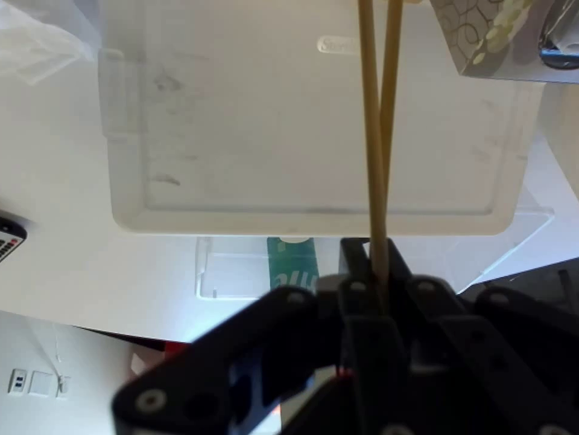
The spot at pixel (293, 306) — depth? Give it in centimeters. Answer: 11.5 centimeters
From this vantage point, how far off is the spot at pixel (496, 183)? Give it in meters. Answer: 0.377 meters
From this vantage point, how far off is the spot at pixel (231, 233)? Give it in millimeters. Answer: 335 millimeters
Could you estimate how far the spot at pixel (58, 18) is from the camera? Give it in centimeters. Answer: 29.7 centimeters
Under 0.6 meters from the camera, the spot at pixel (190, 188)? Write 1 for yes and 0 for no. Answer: 1
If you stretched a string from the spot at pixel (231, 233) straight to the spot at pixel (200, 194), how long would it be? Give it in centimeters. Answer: 3.7 centimeters
